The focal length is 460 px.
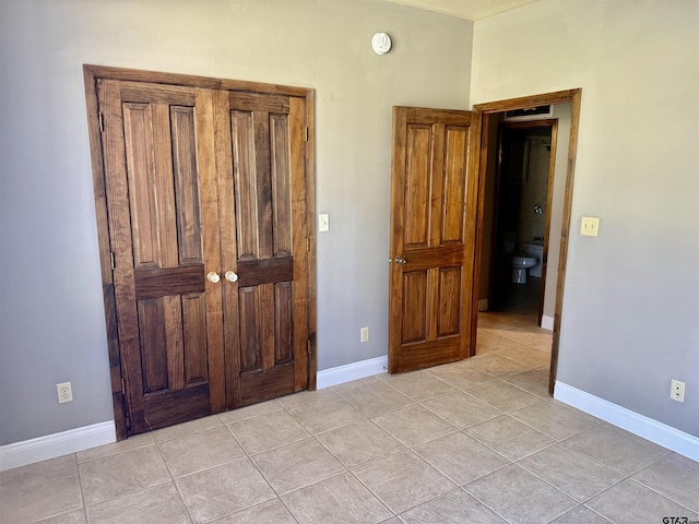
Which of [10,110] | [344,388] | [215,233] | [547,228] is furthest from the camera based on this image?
[547,228]

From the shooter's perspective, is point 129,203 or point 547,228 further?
point 547,228

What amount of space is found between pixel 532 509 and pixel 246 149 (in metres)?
2.51

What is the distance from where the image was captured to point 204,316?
9.50 feet

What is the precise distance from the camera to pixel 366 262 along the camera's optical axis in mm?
3504

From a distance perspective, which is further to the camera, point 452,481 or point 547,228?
point 547,228

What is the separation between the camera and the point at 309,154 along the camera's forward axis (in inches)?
122

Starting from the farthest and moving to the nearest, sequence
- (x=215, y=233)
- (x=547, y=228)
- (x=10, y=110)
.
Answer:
(x=547, y=228) → (x=215, y=233) → (x=10, y=110)

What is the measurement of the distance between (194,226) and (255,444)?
134cm

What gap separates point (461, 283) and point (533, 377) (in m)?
0.92

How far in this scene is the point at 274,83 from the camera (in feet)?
9.57

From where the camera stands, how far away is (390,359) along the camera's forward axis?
3639 millimetres

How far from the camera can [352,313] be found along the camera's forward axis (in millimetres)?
3502

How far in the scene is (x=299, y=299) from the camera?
10.6 ft

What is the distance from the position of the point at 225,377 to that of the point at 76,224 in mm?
1285

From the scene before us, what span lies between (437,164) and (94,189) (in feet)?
7.68

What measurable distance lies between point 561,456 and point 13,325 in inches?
119

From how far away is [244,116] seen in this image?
2.85m

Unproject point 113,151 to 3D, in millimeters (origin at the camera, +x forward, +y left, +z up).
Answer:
(2492, 1281, 601)

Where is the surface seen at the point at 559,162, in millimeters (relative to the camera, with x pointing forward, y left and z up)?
(4516, -2065, 981)

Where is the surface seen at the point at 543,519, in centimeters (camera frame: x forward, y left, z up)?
(210, -89, -118)

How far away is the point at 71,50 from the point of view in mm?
2332

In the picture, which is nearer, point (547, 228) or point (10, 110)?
point (10, 110)
